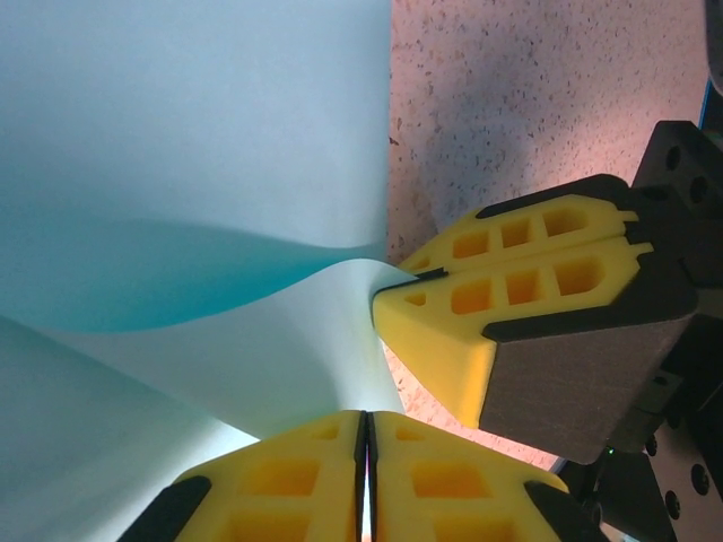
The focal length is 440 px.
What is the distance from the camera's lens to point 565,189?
0.392ft

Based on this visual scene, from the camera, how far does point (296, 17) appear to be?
0.091 meters

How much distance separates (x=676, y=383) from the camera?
0.098 metres

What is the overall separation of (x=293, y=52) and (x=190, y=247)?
46 millimetres

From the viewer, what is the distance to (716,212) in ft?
0.332

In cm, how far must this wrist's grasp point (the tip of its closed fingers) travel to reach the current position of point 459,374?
2.5

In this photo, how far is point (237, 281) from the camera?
0.303ft

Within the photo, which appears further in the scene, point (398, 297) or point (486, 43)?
point (486, 43)

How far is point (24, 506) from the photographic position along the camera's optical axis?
7.3 cm

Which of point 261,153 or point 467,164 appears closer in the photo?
point 261,153

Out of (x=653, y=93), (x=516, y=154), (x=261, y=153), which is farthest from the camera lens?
(x=653, y=93)

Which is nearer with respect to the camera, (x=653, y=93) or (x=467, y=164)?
(x=467, y=164)

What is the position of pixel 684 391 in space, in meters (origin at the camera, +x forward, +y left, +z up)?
(0.102, -0.075, -0.028)

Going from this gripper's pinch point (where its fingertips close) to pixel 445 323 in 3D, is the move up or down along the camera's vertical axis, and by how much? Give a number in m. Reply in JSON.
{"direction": "up", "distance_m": 0.022}

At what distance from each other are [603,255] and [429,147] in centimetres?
6.0

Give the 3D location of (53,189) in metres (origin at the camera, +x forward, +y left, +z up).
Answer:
(0.067, 0.047, 0.012)

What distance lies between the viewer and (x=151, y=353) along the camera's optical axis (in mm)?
80

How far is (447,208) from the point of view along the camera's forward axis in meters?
0.146

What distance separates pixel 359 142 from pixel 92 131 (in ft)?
0.198

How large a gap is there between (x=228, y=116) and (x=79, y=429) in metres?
0.063

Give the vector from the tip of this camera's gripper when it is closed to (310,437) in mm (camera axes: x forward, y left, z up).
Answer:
(-17, 10, 5)

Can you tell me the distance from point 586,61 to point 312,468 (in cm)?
22.0

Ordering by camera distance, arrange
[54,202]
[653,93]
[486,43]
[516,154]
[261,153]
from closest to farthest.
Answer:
[54,202]
[261,153]
[486,43]
[516,154]
[653,93]

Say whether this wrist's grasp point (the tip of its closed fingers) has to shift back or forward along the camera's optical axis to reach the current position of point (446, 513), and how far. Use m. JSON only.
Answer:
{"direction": "back", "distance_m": 0.036}

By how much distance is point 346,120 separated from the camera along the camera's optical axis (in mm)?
106

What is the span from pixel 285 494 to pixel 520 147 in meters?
0.154

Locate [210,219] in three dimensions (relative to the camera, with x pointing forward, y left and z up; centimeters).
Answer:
(8.5, 2.9, 1.0)
